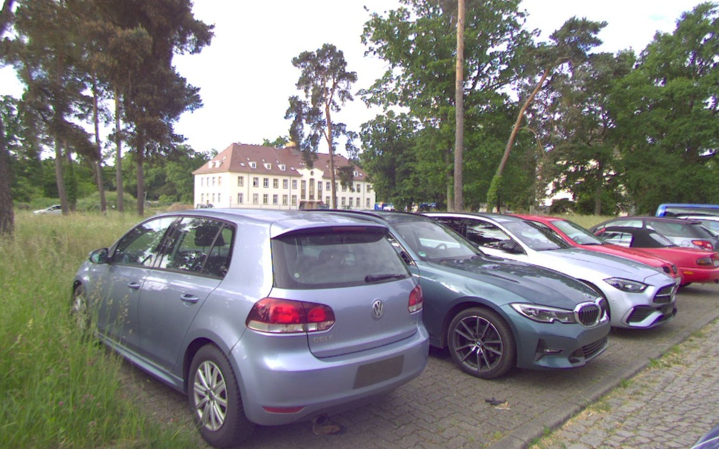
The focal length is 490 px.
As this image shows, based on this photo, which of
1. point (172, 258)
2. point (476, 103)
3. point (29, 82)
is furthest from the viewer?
point (476, 103)

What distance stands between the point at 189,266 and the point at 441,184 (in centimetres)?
5414

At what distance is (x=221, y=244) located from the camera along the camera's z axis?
3.35 m

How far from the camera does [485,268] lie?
16.2 ft

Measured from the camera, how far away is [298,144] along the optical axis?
5979 cm

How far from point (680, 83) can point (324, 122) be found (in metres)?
41.7

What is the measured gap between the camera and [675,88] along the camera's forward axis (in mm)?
63314

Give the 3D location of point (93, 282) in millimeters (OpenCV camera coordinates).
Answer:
(-2636, 559, 4631)

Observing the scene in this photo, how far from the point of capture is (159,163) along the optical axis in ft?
160

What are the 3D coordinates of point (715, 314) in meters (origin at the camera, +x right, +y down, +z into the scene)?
(5.38, 1.31, 8.14)

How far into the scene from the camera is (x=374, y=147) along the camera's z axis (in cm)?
7984

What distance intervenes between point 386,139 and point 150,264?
77.5m

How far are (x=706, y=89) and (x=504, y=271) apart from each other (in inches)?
2930

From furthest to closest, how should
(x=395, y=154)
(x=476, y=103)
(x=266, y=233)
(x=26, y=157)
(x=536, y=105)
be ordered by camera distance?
(x=395, y=154) → (x=476, y=103) → (x=536, y=105) → (x=26, y=157) → (x=266, y=233)

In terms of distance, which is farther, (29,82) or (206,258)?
(29,82)

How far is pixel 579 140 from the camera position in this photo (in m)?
59.2

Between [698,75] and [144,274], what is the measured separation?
239ft

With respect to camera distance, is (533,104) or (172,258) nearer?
(172,258)

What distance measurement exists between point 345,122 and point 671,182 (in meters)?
40.1

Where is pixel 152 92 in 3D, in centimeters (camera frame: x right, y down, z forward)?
(-356, -219, 805)

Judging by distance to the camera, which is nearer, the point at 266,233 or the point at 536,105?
the point at 266,233

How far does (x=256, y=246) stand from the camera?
314 centimetres

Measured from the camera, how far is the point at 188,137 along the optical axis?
4937cm
